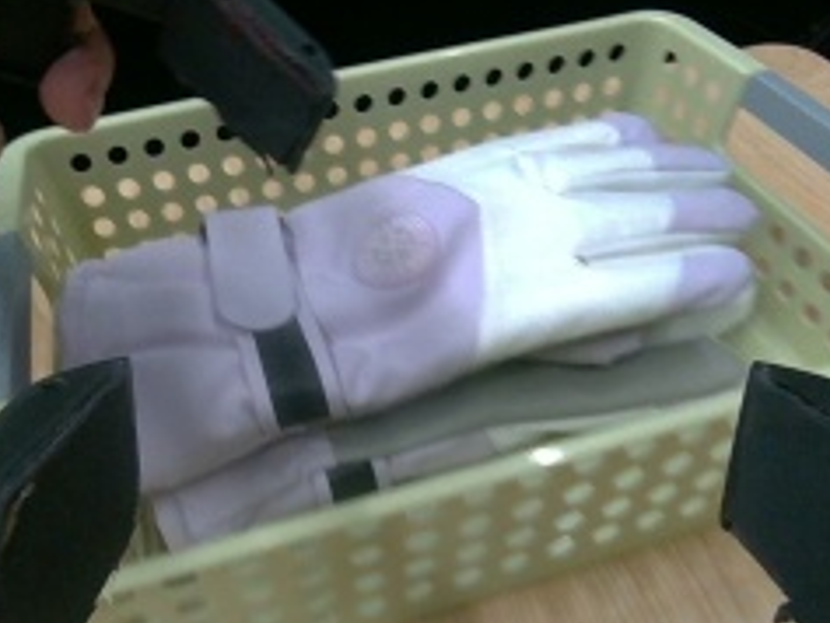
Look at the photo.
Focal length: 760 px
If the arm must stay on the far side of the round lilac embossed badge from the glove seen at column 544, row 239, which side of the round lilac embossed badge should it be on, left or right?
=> Left
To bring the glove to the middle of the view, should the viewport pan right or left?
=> Right
